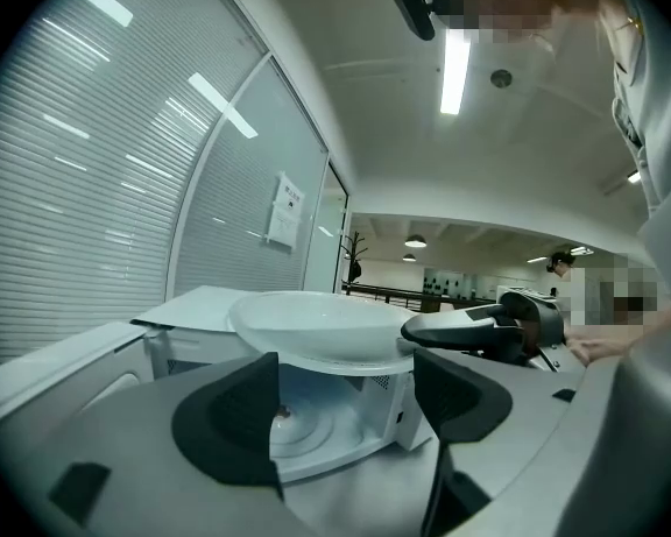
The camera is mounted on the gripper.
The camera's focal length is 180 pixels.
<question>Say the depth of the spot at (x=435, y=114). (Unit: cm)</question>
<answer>173 cm.</answer>
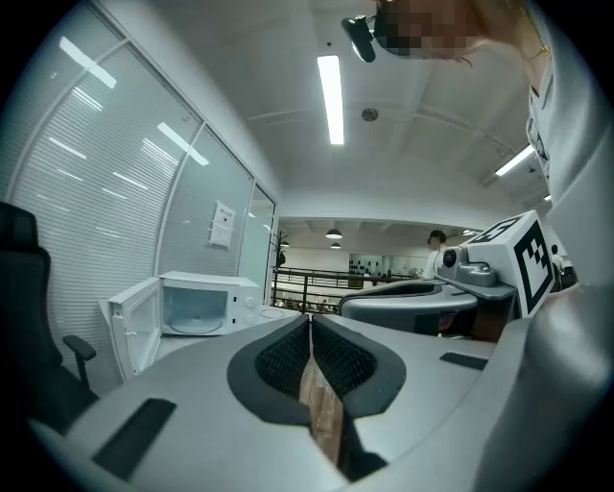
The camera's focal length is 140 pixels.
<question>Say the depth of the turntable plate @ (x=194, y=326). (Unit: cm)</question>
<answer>51 cm.</answer>
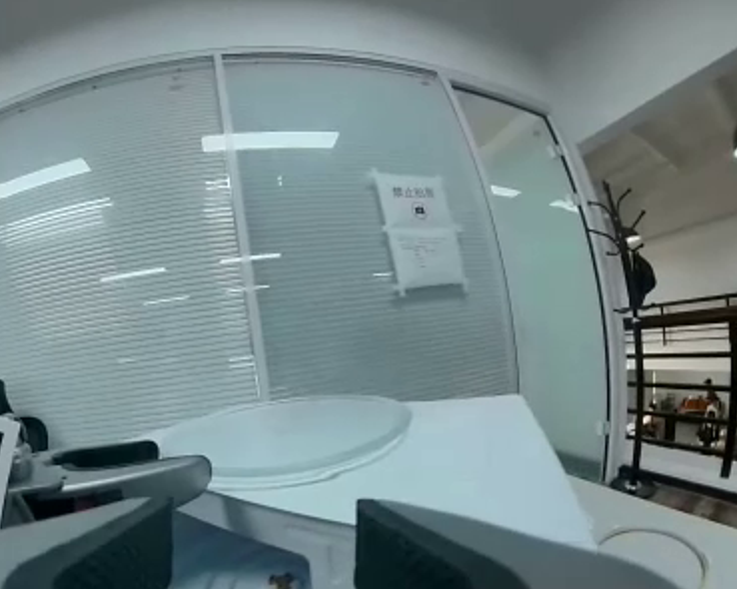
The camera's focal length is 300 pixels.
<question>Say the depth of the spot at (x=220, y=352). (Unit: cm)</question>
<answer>85 cm.</answer>
